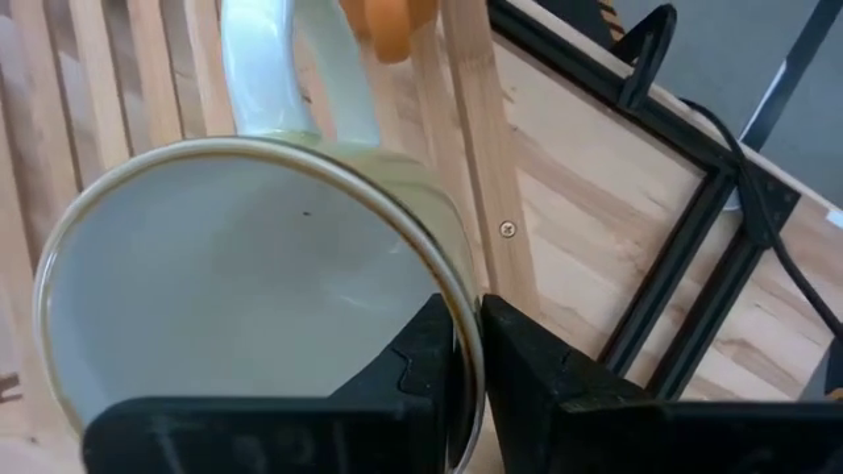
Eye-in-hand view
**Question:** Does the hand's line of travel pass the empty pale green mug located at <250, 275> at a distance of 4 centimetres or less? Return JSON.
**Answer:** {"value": false}

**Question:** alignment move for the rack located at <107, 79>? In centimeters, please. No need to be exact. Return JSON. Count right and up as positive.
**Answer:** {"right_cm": -18, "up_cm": 6}

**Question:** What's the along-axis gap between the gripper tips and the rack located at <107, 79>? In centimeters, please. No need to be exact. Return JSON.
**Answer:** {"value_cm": 14}

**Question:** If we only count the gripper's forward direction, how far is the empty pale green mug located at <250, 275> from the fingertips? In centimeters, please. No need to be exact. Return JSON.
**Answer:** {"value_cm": 2}

